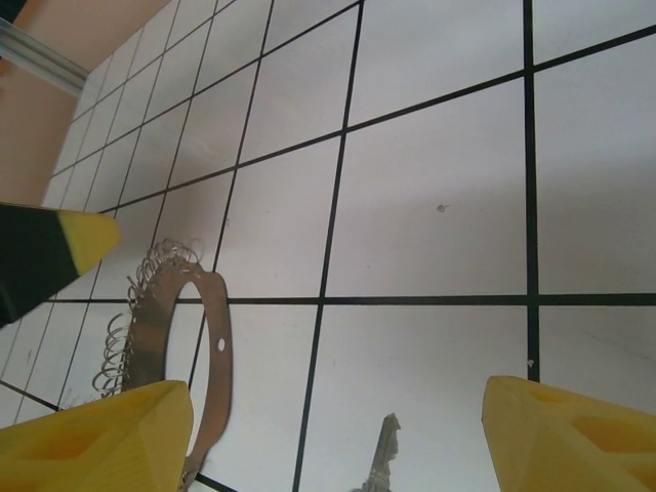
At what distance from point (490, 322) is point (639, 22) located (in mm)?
126

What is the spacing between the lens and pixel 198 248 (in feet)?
0.98

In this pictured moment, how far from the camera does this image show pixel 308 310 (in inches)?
8.32

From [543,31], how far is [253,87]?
213 millimetres

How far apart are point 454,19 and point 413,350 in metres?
0.17

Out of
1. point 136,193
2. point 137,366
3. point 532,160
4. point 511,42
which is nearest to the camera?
point 532,160

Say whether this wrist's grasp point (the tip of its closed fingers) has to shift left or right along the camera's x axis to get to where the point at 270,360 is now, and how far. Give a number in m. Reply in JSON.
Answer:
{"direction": "left", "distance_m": 0.033}

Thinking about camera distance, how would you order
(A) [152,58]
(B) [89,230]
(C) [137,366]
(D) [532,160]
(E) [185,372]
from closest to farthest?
(D) [532,160] → (B) [89,230] → (E) [185,372] → (C) [137,366] → (A) [152,58]

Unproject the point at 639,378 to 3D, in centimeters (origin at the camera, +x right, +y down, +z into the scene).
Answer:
(9.3, 3.8, 12.0)

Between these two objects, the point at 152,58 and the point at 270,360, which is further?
the point at 152,58

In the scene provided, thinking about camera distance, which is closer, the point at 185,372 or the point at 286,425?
the point at 286,425

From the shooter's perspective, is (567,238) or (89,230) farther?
(89,230)

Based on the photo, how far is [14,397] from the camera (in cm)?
44.4

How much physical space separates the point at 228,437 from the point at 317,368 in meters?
0.07

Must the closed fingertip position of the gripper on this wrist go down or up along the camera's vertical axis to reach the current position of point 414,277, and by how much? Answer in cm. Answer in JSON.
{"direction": "up", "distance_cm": 2.3}

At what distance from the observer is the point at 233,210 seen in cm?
28.4

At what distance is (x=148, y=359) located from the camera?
0.967ft

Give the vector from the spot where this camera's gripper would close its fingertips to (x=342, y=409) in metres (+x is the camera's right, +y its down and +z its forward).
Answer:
(0.005, 0.037, 0.087)

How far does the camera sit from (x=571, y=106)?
0.515 feet

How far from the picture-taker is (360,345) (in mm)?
185

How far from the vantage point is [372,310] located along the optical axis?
7.35 inches

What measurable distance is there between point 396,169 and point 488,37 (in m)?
0.07

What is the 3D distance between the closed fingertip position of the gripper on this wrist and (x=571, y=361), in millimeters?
87

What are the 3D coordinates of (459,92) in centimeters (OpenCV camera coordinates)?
(6.3, -7.5, 19.2)

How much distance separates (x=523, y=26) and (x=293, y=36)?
0.18 meters

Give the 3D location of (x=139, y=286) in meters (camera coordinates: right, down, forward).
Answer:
(-0.157, 0.030, 0.338)

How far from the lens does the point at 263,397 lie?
0.695 ft
